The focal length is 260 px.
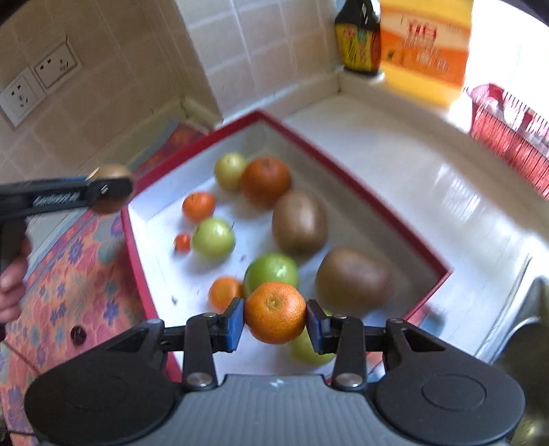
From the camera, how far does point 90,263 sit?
0.332 metres

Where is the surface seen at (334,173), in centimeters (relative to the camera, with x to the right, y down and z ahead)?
(5.9, -7.0, 24.5)

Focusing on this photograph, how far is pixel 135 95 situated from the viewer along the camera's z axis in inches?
15.34

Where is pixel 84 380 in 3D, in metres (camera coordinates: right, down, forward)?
(-0.050, 0.036, 0.045)

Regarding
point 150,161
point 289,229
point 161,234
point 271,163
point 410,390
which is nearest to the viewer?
point 410,390

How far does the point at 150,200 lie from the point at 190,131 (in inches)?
5.84

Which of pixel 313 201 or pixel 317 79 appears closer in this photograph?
pixel 313 201

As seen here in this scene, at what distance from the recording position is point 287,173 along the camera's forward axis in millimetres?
278

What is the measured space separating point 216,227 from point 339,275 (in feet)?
0.429

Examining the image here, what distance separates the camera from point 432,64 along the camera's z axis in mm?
248

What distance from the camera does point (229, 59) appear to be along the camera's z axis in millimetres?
290

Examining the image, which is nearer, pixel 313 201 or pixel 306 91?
pixel 313 201

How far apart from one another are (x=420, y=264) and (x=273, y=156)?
244 mm

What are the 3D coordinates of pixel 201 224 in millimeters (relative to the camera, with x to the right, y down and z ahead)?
(-77, -20, 259)

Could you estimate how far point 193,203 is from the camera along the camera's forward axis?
293 mm

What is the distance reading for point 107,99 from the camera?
357mm

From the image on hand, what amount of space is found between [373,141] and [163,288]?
347 mm

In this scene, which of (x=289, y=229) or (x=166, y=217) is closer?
(x=289, y=229)

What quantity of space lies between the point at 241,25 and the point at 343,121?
222 mm

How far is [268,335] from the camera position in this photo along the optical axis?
12.0cm

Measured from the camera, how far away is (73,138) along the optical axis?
0.357m

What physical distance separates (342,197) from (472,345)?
20.8 centimetres

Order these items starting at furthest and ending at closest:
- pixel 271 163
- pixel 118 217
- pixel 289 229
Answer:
1. pixel 118 217
2. pixel 271 163
3. pixel 289 229
